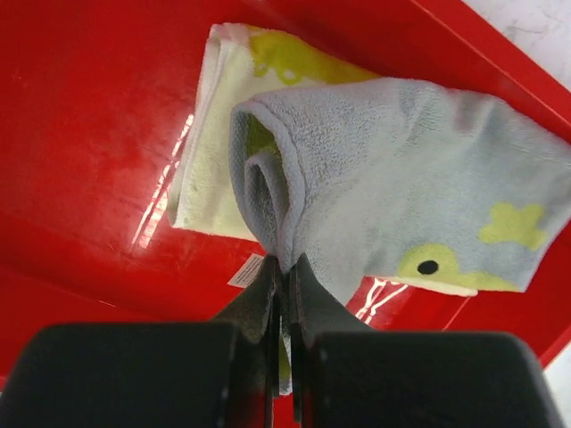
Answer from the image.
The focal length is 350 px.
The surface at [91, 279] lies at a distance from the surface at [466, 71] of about 11 in.
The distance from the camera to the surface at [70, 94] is 8 in.
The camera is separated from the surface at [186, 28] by 8 in.
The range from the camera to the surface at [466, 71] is 7 in.
